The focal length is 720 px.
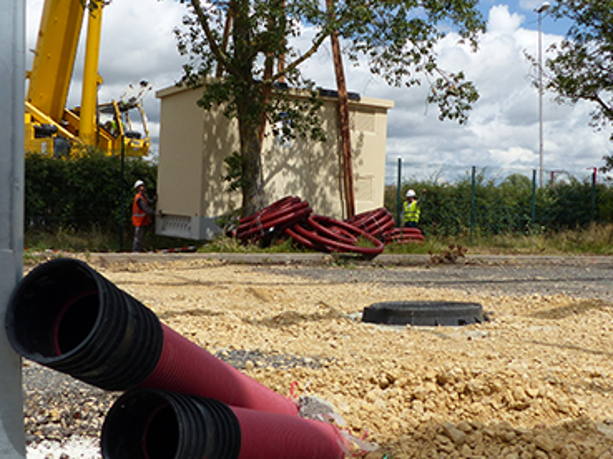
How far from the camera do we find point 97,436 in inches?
158

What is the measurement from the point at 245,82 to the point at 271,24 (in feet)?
4.71

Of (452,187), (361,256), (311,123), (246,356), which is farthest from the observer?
(452,187)

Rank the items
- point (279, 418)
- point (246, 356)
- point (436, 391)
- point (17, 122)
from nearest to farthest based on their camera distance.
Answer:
point (17, 122), point (279, 418), point (436, 391), point (246, 356)

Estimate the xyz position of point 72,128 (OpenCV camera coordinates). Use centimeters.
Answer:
(-605, -259, 1826)

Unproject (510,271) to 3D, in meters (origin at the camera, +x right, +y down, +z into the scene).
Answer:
(3.59, 0.74, 12.83)

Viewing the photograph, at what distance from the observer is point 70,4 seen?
15.8 m

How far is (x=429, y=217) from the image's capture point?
1954 centimetres

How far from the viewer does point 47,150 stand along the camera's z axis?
16854 millimetres

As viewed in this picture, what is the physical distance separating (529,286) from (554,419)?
6.84 m

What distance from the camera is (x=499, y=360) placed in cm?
491

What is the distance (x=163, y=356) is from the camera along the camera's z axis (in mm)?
2038

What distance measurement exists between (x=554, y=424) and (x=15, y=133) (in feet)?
9.70

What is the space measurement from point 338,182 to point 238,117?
368 centimetres

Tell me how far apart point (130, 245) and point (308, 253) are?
5.47 metres

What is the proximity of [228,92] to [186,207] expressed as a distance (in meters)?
3.12

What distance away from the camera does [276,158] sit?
17004mm

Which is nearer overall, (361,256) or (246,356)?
(246,356)

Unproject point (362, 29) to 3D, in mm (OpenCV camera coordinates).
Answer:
(1149, -4086, 14525)

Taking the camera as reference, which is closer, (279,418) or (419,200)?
(279,418)

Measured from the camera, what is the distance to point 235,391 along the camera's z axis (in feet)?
8.40

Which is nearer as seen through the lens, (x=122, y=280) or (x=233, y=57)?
(x=122, y=280)

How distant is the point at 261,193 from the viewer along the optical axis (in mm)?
15871
